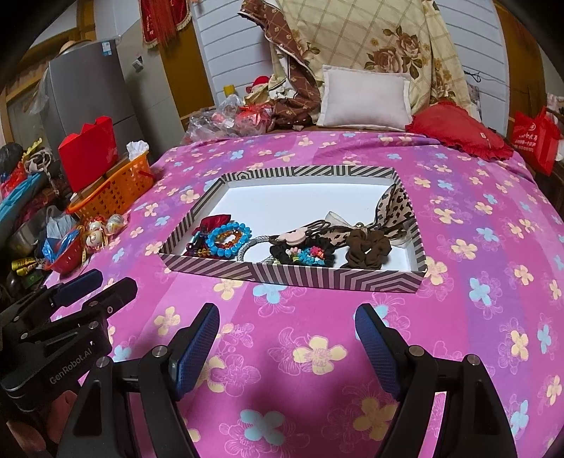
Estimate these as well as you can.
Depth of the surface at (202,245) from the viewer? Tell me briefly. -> Roughly 288 millimeters.
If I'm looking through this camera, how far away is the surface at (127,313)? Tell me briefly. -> It's roughly 247 millimeters from the lens.
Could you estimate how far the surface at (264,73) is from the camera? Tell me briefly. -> Roughly 897 millimeters.
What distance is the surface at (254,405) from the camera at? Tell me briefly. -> The camera is 151 millimeters from the surface at (254,405).
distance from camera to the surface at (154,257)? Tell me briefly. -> Roughly 325 millimeters.
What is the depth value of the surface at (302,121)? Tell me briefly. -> It's 821 millimeters away.
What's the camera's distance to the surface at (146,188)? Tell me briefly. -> About 575 millimeters from the camera.
